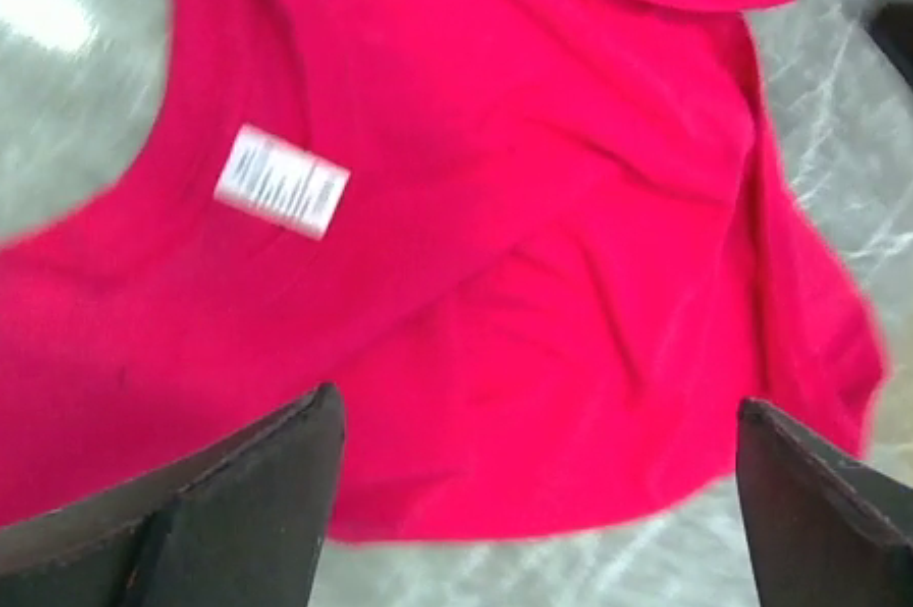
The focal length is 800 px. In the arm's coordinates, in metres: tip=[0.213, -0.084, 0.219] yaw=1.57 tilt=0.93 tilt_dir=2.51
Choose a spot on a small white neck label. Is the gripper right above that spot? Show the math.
Small white neck label: pixel (272, 180)
Going straight down, the gripper lands at: (236, 291)
Gap right in the picture ~ 0.016 m
Gap up in the picture ~ 0.042 m
Picture right, in the arm's axes = (cos(yaw), sin(yaw)) = (cos(1.57), sin(1.57)) = (0.001, 1.000)
Picture up, in the arm's axes = (-sin(yaw), cos(yaw)) = (-1.000, 0.001)
Move = gap right * picture right + gap up * picture up = 0.016 * (0.001, 1.000) + 0.042 * (-1.000, 0.001) = (-0.042, 0.016) m
Goal = tip + move = (0.213, -0.084) + (-0.042, 0.016) = (0.171, -0.068) m
Distance to move = sqrt((-0.042)**2 + 0.016**2) = 0.045 m
Lined up (within 0.02 m)? 0.045 >= 0.02, so no
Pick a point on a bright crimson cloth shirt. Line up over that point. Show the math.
Bright crimson cloth shirt: pixel (565, 261)
Going straight down, the gripper lands at: (236, 291)
Gap right in the picture ~ 0.162 m
Gap up in the picture ~ 0.002 m
Picture right, in the arm's axes = (cos(yaw), sin(yaw)) = (cos(1.57), sin(1.57)) = (0.001, 1.000)
Picture up, in the arm's axes = (-sin(yaw), cos(yaw)) = (-1.000, 0.001)
Move = gap right * picture right + gap up * picture up = 0.162 * (0.001, 1.000) + 0.002 * (-1.000, 0.001) = (-0.002, 0.162) m
Goal = tip + move = (0.213, -0.084) + (-0.002, 0.162) = (0.211, 0.078) m
Distance to move = sqrt((-0.002)**2 + 0.162**2) = 0.162 m
Already lined up (within 0.02 m)? 0.162 >= 0.02, so no
